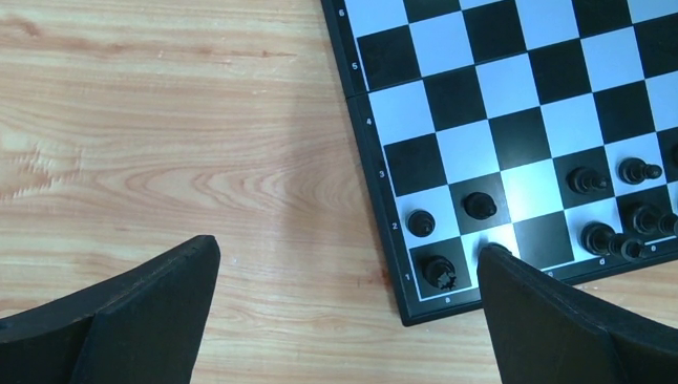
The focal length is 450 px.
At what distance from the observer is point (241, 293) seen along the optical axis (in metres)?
0.289

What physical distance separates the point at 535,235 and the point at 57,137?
0.302 m

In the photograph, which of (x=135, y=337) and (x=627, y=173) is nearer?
(x=135, y=337)

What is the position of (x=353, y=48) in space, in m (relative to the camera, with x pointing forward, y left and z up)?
(0.264, -0.008, 0.083)

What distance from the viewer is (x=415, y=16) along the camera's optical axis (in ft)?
0.857

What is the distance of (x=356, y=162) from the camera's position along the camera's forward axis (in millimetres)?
283

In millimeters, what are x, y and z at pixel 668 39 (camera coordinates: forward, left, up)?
(257, -191, 89)

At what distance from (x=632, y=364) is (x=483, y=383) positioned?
247 millimetres

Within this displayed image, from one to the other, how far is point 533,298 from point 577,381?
2.2 centimetres

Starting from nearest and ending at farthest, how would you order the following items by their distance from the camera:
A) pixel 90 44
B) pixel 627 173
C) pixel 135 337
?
pixel 135 337, pixel 627 173, pixel 90 44

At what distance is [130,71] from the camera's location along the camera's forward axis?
284 millimetres

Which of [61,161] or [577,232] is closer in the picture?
[577,232]

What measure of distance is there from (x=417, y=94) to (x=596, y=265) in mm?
148

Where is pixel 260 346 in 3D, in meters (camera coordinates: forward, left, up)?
(0.291, 0.050, -0.099)

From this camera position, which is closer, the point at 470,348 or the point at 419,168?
the point at 419,168

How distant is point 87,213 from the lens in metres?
0.289

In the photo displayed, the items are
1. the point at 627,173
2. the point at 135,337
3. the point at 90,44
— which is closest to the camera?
the point at 135,337

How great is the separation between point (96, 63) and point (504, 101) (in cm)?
25.1

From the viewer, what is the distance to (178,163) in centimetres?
28.6

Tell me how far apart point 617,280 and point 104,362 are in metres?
0.297

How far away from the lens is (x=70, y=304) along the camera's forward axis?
89mm

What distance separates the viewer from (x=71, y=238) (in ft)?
0.953

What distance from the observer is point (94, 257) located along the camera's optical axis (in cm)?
29.1
